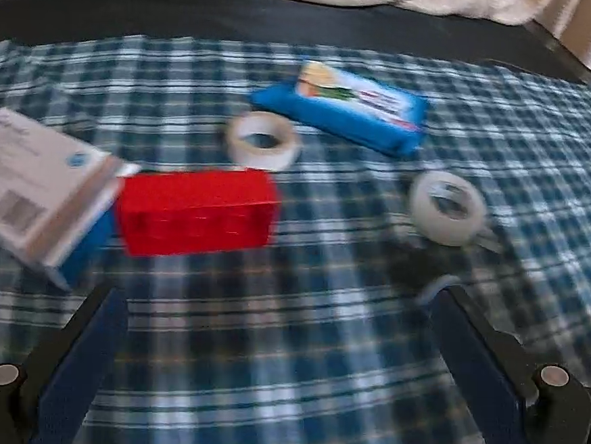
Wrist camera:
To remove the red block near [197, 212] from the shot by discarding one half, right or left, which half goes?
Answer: left
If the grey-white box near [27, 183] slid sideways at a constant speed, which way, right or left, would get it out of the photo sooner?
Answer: left
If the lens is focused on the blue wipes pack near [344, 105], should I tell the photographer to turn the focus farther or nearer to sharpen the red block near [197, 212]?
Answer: nearer
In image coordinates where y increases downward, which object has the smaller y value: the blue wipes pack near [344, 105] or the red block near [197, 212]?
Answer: the blue wipes pack
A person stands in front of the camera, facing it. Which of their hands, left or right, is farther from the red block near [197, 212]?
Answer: left
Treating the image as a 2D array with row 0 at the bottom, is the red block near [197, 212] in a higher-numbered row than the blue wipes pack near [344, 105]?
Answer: no
